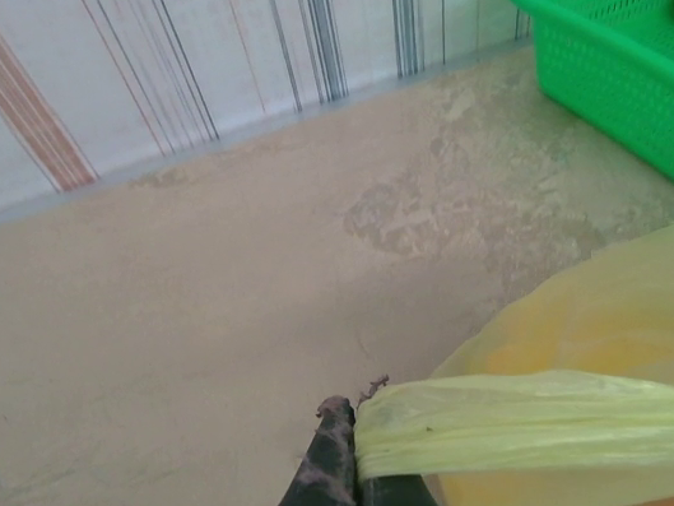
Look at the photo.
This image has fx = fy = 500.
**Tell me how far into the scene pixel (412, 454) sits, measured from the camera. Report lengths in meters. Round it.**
0.07 meters

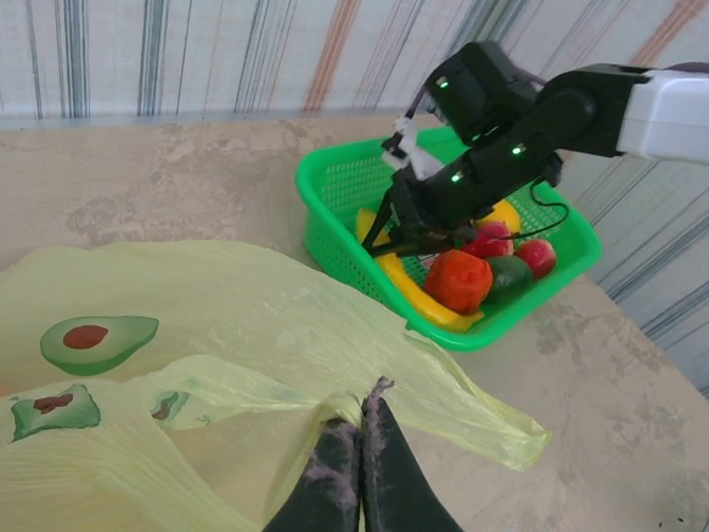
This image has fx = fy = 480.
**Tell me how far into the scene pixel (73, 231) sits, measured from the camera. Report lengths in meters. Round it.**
0.44 meters

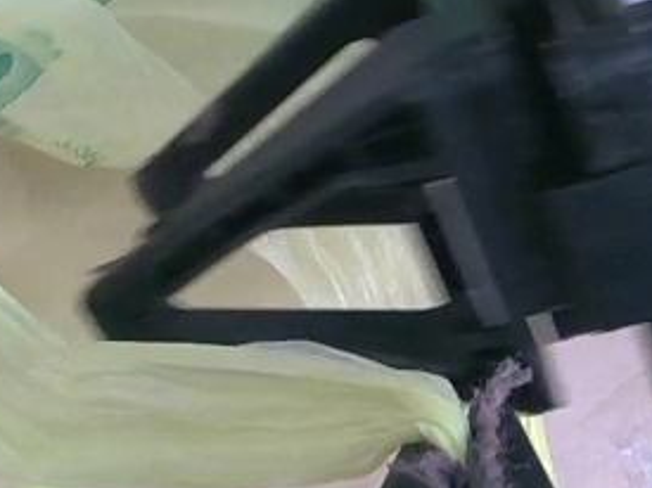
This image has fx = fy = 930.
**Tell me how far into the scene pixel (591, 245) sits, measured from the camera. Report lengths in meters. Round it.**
0.13 meters

